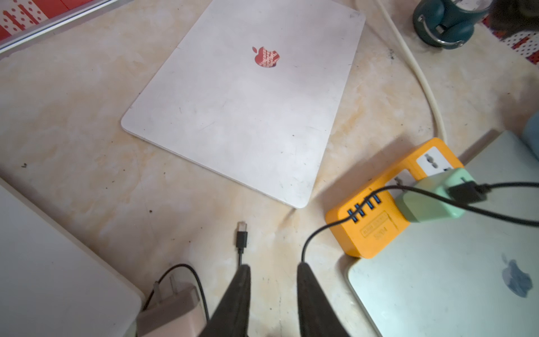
Is the silver laptop at (452,281) on the left or right of the gripper as seen in the photo?
right
From the hand camera, give the silver laptop at (452,281)'s vertical offset from the gripper centerline. Round it.
9 cm down
Tell me whether the jaws would still fall short of the silver laptop at (452,281) once pushed 10 cm along their axis. Yes or no?
no
